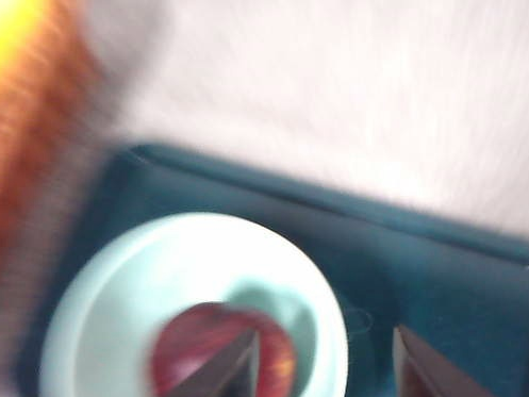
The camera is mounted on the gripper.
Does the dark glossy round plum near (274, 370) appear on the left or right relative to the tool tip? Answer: Easy: left.
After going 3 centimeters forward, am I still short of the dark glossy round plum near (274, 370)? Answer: Yes.
